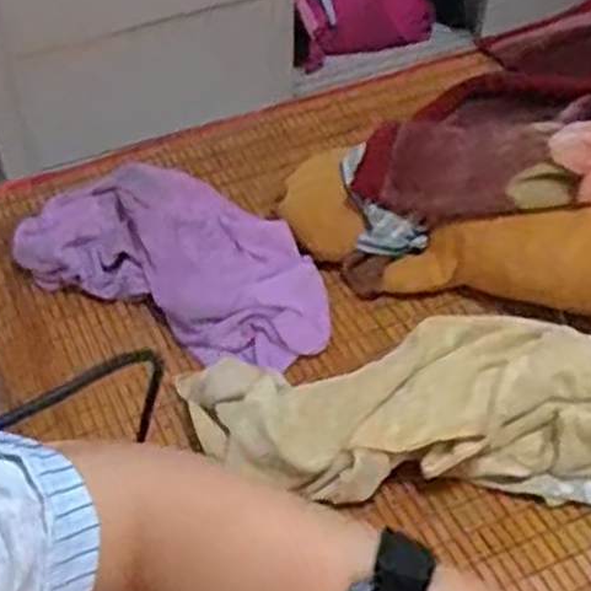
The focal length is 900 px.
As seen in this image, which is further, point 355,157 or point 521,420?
point 355,157

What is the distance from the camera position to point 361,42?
2520mm

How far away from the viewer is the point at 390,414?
1.018m

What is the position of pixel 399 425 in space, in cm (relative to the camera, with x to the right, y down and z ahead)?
(11.0, 14.0, 100.3)

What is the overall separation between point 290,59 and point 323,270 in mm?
1333

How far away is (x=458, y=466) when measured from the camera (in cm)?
104.5

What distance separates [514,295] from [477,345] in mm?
106

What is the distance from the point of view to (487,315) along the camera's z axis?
118.4 cm

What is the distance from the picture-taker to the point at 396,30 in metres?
2.556

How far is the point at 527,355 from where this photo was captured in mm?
1095

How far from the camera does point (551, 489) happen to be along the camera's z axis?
1033 millimetres

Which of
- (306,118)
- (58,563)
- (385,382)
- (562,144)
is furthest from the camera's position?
(306,118)

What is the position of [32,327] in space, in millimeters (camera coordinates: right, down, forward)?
(-371, 46, 1246)

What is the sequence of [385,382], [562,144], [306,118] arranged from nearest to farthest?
[385,382]
[562,144]
[306,118]

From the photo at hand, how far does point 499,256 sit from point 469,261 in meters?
0.037

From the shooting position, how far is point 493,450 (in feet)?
3.454

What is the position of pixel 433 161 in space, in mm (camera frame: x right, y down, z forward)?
(184, -182, 1254)

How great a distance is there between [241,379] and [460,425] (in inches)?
9.71

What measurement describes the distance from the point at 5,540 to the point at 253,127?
1301mm

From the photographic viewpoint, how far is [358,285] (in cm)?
124.1

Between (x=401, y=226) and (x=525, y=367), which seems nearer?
(x=525, y=367)

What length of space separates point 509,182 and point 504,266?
4.16 inches

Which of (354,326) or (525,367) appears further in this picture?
(354,326)
